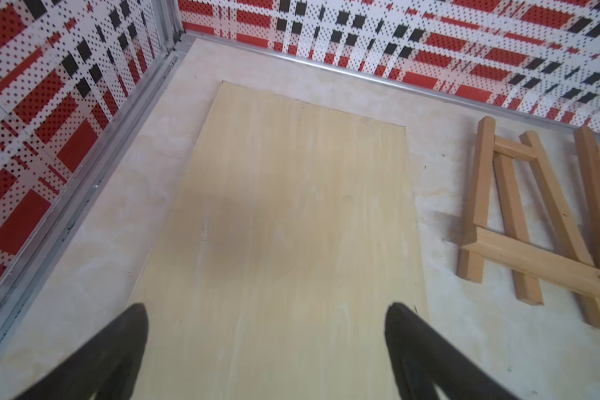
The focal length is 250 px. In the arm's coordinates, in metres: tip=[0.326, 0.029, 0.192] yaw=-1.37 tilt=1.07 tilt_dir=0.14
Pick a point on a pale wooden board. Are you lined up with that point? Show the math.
Pale wooden board: at (284, 256)
Spot straight below the gripper: (245, 341)
Gap right in the image ≈ 0.042 m
Gap up in the image ≈ 0.078 m
Image right, in the arm's axes = (cos(yaw), sin(yaw)) = (cos(-1.37), sin(-1.37)) = (0.199, -0.980)
Image up, in the arm's axes = (-sin(yaw), cos(yaw)) = (0.980, 0.199)
Move = gap right * image right + gap up * image up = 0.042 * (0.199, -0.980) + 0.078 * (0.980, 0.199) = (0.085, -0.026) m
Goal = tip + move = (0.326, 0.029) + (0.085, -0.026) = (0.411, 0.003) m
Distance to move = sqrt(0.085^2 + (-0.026)^2) = 0.089 m
Lined up (within 0.02 m)? 0.089 >= 0.02, so no
